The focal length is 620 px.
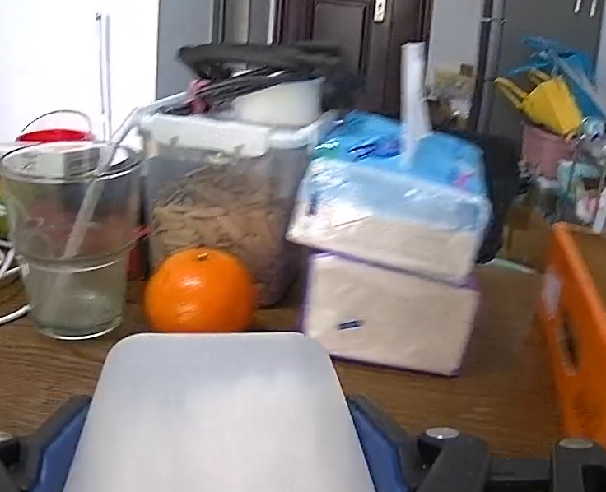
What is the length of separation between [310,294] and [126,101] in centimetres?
244.3

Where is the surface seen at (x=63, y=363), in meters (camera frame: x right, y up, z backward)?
(-0.135, -0.067, -0.328)

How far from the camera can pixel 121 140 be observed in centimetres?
37.1

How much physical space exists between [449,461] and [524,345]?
1.116 feet

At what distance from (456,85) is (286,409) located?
433.7cm

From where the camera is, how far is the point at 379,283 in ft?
1.120

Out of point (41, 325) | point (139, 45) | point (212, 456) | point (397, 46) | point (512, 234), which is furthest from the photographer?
point (397, 46)

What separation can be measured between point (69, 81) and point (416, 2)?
108.27 inches

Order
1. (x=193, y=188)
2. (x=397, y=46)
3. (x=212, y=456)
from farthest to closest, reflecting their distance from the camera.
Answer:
1. (x=397, y=46)
2. (x=193, y=188)
3. (x=212, y=456)

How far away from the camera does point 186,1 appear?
2754 millimetres

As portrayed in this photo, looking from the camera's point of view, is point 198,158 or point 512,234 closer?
point 198,158

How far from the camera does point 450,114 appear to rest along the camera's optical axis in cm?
395.6

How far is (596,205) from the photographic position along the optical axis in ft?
6.178

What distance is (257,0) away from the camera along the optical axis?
13.235 feet

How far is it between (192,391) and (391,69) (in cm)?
460.1

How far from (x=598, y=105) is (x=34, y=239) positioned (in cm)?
226.5

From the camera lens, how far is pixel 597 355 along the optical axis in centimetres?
28.2

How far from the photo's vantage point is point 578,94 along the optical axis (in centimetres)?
227.7

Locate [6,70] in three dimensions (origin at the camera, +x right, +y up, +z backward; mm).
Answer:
(-1380, 845, -2584)

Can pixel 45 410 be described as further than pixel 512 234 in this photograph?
No

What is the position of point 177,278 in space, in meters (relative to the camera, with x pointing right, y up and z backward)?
(-0.071, -0.018, -0.342)

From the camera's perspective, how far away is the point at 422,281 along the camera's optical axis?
13.30 inches
